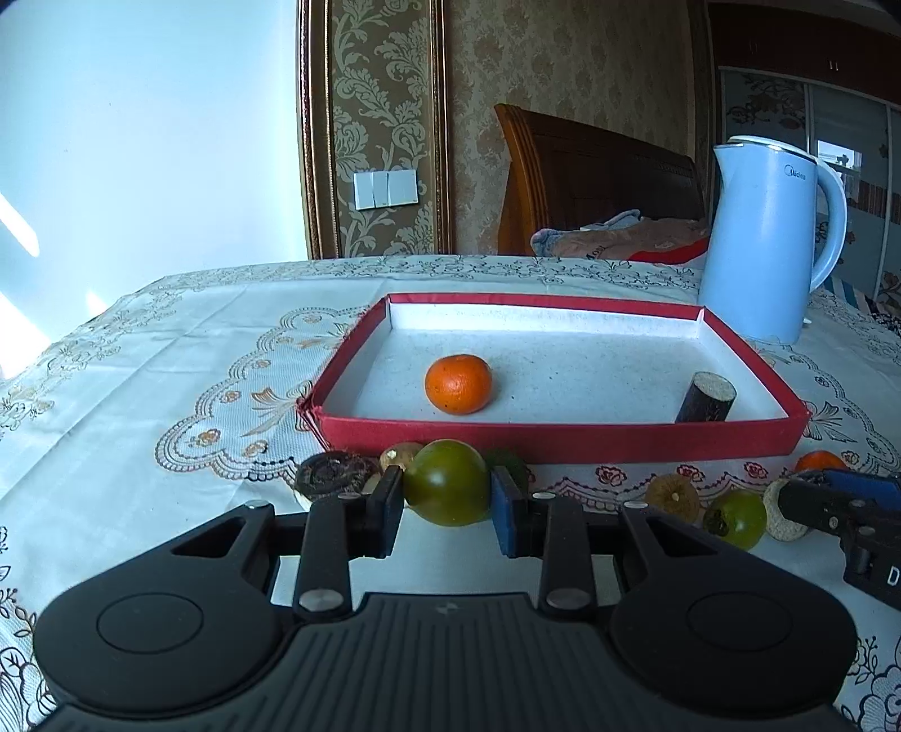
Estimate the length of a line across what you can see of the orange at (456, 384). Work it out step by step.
Real span ≈ 4.2 cm
Endpoints: (424, 384), (491, 384)
Span in pixels = 491 - 424 = 67 px
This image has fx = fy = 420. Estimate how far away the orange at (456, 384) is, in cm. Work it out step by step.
Distance from the camera = focal length · real span / span in pixels = 420 · 4.2 / 67 = 26.3 cm
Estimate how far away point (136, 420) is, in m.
0.268
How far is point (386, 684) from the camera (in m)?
0.043
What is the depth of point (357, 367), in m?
0.310
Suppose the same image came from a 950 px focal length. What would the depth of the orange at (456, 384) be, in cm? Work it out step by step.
Distance from the camera = focal length · real span / span in pixels = 950 · 4.2 / 67 = 59.6 cm
